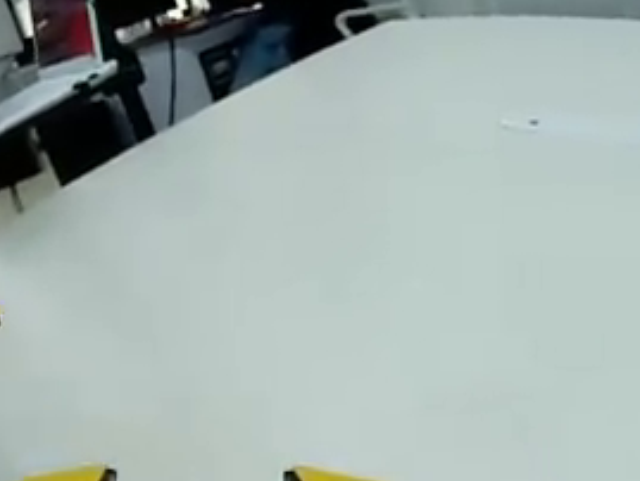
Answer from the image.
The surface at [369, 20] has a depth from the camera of 193.7 centimetres.
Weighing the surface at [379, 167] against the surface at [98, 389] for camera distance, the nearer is the surface at [98, 389].
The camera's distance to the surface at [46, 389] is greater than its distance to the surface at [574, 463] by 8.6 centimetres.
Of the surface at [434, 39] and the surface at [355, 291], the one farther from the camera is the surface at [434, 39].
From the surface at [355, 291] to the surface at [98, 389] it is 15.8 centimetres.
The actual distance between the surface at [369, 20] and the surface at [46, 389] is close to 198.7 centimetres.
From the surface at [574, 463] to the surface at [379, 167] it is 30.6 centimetres.
